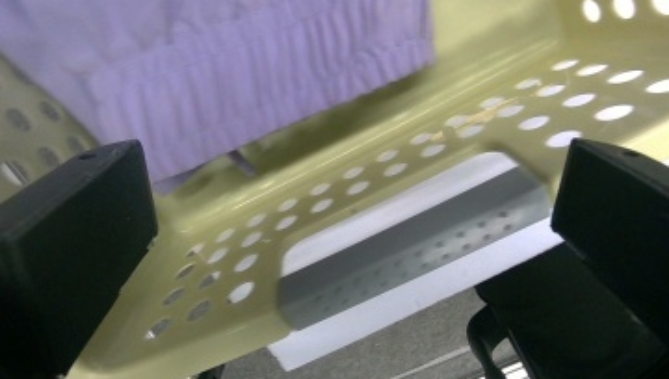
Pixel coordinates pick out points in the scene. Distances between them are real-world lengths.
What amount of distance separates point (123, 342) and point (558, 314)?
0.358 meters

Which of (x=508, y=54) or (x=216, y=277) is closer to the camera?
(x=216, y=277)

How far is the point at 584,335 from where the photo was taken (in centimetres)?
36.5

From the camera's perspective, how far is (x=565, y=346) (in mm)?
378

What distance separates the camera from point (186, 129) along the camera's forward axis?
0.129 meters

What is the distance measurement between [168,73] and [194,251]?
8.0cm

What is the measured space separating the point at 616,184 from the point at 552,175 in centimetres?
3.7

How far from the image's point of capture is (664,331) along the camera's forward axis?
6.3 cm

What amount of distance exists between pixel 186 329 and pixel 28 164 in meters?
0.077

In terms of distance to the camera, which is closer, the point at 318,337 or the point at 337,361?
the point at 318,337

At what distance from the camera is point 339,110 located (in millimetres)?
172

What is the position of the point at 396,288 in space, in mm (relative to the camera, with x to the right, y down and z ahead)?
(17, 27, 112)

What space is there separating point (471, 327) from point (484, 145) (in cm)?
55.4

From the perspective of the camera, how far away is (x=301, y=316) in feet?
0.378

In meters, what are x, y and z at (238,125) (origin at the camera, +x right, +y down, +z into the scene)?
(-0.032, -0.021, 0.134)

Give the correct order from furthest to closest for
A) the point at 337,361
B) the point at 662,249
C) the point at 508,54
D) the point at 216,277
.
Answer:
the point at 337,361
the point at 508,54
the point at 216,277
the point at 662,249

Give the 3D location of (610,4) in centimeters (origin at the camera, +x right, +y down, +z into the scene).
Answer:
(9.4, -6.3, 13.5)

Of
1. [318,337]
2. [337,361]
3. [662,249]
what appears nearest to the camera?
[662,249]

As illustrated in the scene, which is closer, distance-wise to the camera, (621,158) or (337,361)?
(621,158)

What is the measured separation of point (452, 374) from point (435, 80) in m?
1.141

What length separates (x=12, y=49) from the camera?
134 mm

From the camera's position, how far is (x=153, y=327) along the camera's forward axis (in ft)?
0.445

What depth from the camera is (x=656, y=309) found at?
6.4 cm
